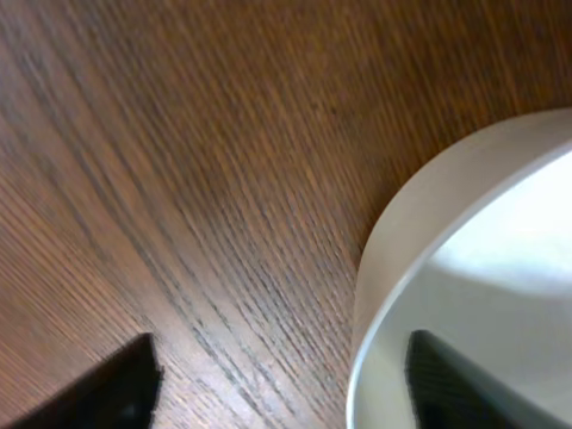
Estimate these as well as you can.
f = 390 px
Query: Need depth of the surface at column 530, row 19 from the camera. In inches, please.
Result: 3.7 inches
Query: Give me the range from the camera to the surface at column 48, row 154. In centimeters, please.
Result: 10.5 centimeters
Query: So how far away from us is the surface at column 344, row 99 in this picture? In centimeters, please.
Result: 10.0 centimeters
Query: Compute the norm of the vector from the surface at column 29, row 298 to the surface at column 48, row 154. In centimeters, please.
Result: 5.1 centimeters
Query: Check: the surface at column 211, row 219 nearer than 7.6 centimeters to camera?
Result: no
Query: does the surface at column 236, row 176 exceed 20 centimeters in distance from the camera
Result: no
